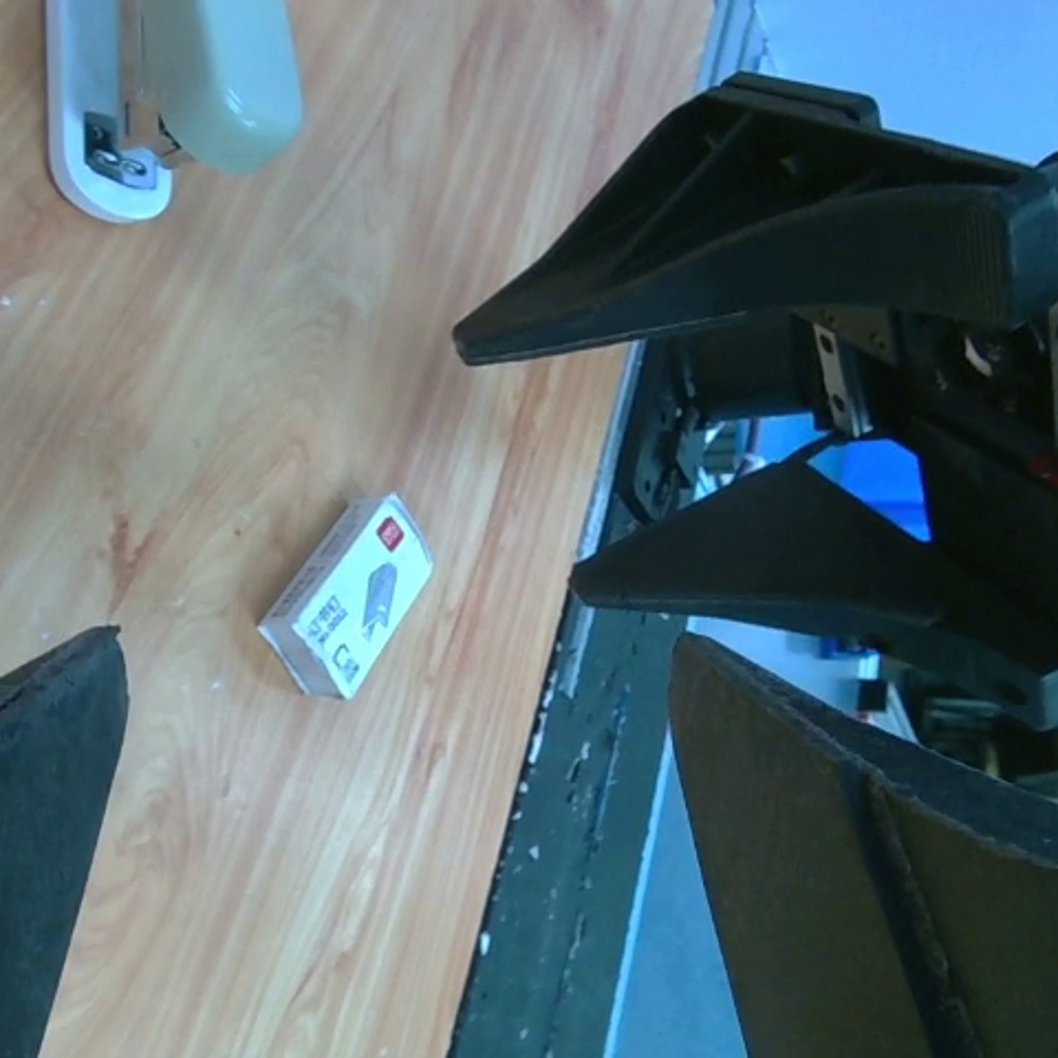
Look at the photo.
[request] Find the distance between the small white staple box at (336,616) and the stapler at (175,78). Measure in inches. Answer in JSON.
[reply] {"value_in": 5.5}
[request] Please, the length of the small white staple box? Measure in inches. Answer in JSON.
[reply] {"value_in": 2.3}
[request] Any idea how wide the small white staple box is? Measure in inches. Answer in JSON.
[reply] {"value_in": 1.2}
